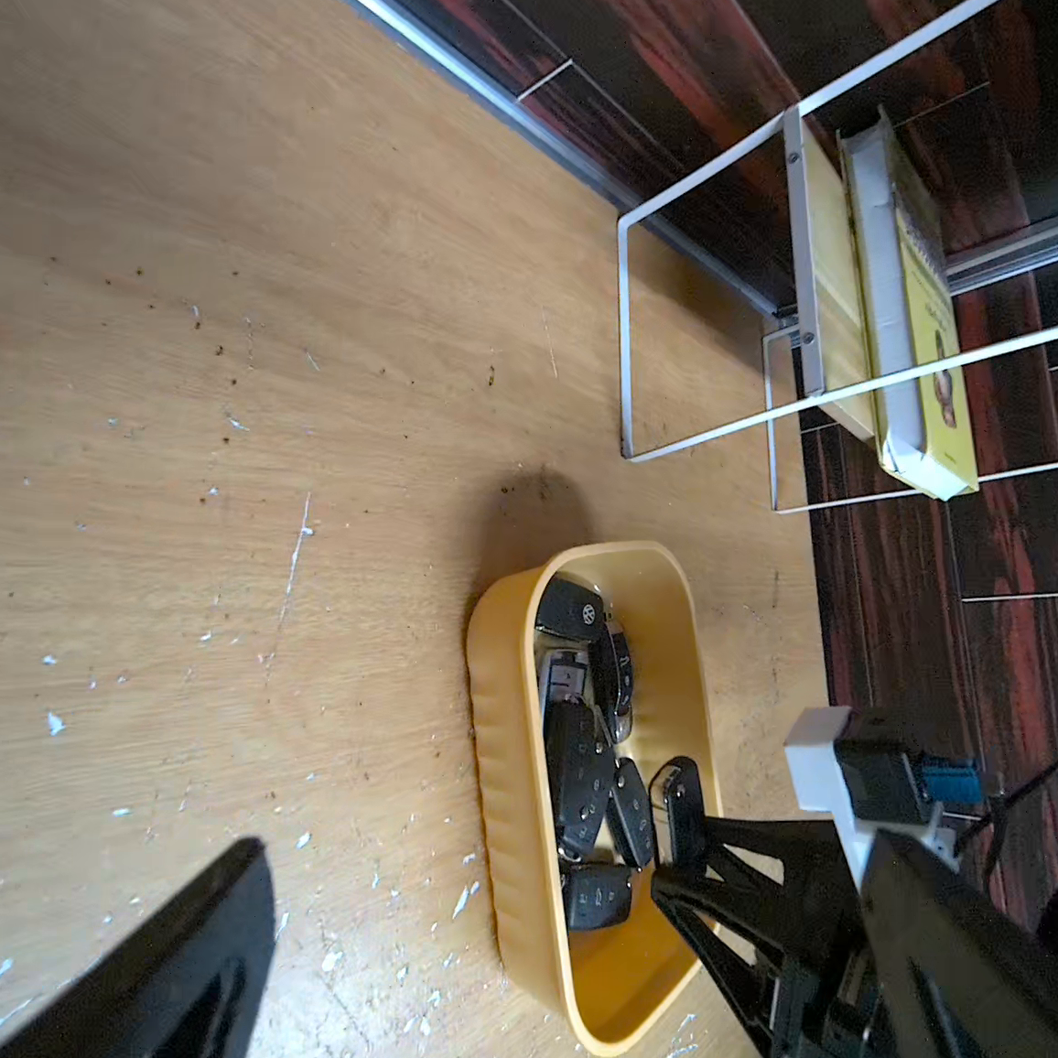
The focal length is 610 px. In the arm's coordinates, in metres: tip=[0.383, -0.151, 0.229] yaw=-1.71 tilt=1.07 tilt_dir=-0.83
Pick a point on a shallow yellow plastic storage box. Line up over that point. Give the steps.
Shallow yellow plastic storage box: at (609, 977)
Spot straight below the gripper: (124, 771)
Error right in the image ≈ 0.256 m
Error up in the image ≈ -0.124 m
Image right, in the arm's axes = (cos(yaw), sin(yaw)) = (cos(-1.71), sin(-1.71)) = (-0.139, -0.990)
Image up, in the arm's axes = (-sin(yaw), cos(yaw)) = (0.990, -0.139)
Move = error right · image right + error up · image up = 0.256 · (-0.139, -0.990) + (-0.124) · (0.990, -0.139) = (-0.158, -0.236) m
Goal = tip + move = (0.383, -0.151) + (-0.158, -0.236) = (0.225, -0.387) m
Length of the move = √((-0.158)² + (-0.236)²) = 0.284 m
Lined up before the move (within 0.02 m)? 0.284 ≥ 0.02, so no
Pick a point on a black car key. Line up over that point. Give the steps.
Black car key: at (628, 813)
Spot straight below the gripper: (124, 771)
Error right in the image ≈ 0.291 m
Error up in the image ≈ -0.045 m
Image right, in the arm's axes = (cos(yaw), sin(yaw)) = (cos(-1.71), sin(-1.71)) = (-0.139, -0.990)
Image up, in the arm's axes = (-sin(yaw), cos(yaw)) = (0.990, -0.139)
Move = error right · image right + error up · image up = 0.291 · (-0.139, -0.990) + (-0.045) · (0.990, -0.139) = (-0.085, -0.282) m
Goal = tip + move = (0.383, -0.151) + (-0.085, -0.282) = (0.298, -0.433) m
Length of the move = √((-0.085)² + (-0.282)²) = 0.295 m
Lined up before the move (within 0.02 m)? 0.295 ≥ 0.02, so no
